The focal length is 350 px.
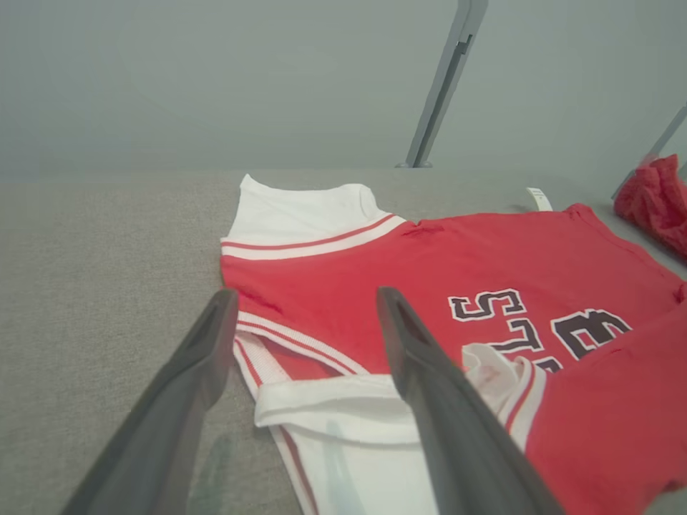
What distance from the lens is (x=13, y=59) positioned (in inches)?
17.09

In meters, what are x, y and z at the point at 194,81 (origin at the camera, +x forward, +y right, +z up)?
(0.555, -0.239, 0.283)

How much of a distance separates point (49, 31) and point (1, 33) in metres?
0.059

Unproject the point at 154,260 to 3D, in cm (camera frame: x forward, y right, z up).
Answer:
(22.1, -12.4, -0.2)

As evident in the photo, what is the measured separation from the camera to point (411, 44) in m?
0.676

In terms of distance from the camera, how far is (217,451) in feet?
0.467

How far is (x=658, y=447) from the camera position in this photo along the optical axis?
0.193m

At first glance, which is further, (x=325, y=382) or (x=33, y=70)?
(x=33, y=70)

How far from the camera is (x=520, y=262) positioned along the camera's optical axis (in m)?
0.304

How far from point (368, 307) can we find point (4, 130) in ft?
2.039

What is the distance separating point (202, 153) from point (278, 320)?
541 mm

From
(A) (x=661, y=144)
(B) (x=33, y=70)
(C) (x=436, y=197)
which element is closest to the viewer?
(C) (x=436, y=197)

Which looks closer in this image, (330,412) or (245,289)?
(330,412)

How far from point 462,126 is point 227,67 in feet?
1.792

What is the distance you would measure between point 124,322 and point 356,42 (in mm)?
626

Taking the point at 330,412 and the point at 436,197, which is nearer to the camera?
the point at 330,412

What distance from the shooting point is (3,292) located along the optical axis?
0.577ft

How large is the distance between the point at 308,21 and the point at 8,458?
654 millimetres

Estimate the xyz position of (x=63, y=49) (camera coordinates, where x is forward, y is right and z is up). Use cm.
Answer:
(45.5, -38.8, 29.1)

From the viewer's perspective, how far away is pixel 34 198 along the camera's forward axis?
0.254 meters

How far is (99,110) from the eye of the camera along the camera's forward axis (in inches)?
20.41

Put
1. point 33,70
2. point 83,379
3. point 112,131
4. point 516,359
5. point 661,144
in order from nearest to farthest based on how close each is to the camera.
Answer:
point 83,379 < point 516,359 < point 33,70 < point 112,131 < point 661,144

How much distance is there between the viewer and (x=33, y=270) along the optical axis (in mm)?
193
